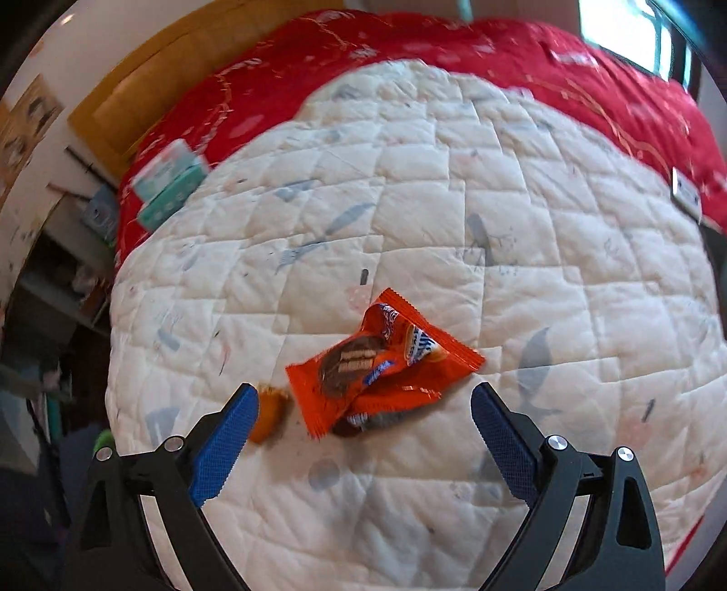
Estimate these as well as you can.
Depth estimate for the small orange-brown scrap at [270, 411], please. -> From the lens, the small orange-brown scrap at [270, 411] is about 173 mm away.
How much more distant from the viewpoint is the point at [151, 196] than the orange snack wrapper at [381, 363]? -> How much farther the point at [151, 196] is than the orange snack wrapper at [381, 363] from the camera: 208 mm.
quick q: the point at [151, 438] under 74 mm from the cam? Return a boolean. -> false
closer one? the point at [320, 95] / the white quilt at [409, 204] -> In this photo, of the point at [320, 95] and the white quilt at [409, 204], the one closer to the camera is the white quilt at [409, 204].
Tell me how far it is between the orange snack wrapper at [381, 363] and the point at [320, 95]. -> The distance of the orange snack wrapper at [381, 363] from the point at [320, 95] is about 484 mm.
